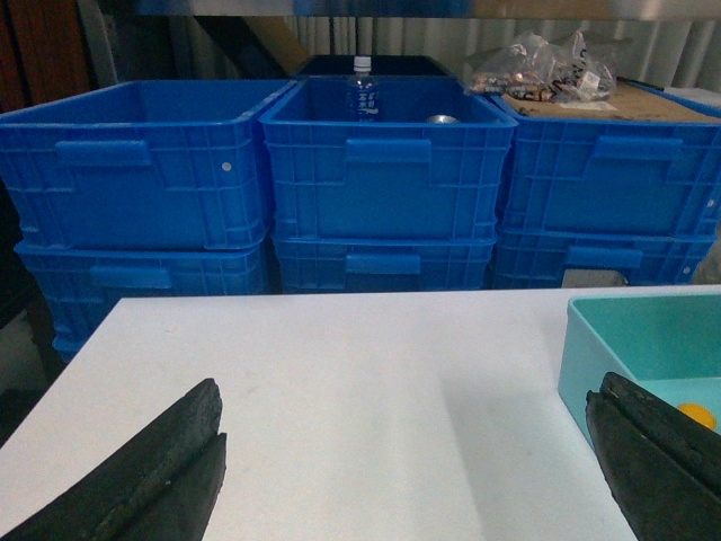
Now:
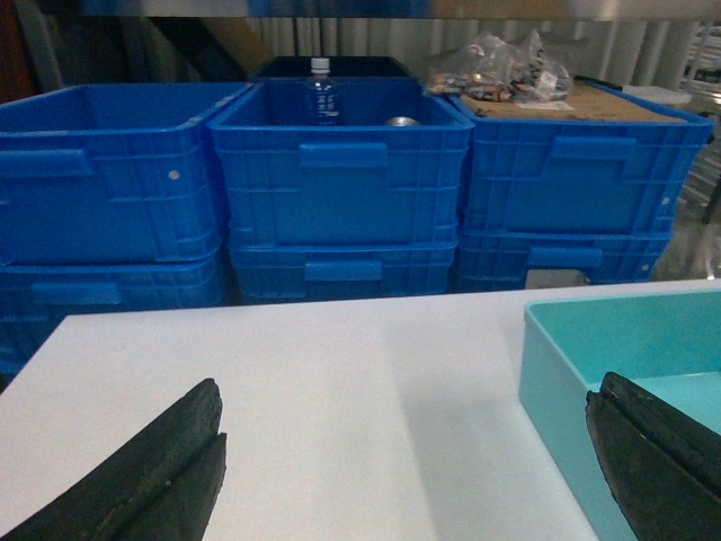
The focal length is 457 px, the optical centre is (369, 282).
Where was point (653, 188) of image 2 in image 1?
[699, 190]
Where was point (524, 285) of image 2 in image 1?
[560, 284]
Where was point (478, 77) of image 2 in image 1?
[519, 76]
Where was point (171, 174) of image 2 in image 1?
[224, 165]
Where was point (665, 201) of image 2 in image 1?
[710, 203]
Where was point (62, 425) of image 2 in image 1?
[121, 398]
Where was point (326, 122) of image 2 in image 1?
[366, 119]
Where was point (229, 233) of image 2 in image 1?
[273, 225]
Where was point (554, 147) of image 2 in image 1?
[598, 146]
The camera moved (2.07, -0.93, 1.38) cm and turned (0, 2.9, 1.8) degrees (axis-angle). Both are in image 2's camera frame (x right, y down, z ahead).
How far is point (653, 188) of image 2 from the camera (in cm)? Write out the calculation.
Same point in image 1: (699, 190)
Lens distortion: small
Corrected for the turn = (699, 190) rotated by (0, -2.9, -1.8) degrees = (662, 184)
Disparity in x = 662 - 653 = 9 px, too small to triangulate
Depth ≈ 62.4 cm
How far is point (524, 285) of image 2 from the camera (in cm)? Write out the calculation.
Same point in image 1: (560, 284)
Lens distortion: small
Corrected for the turn = (560, 284) rotated by (0, -2.9, -1.8) degrees = (533, 278)
Disparity in x = 533 - 524 = 9 px, too small to triangulate
Depth ≈ 70.5 cm
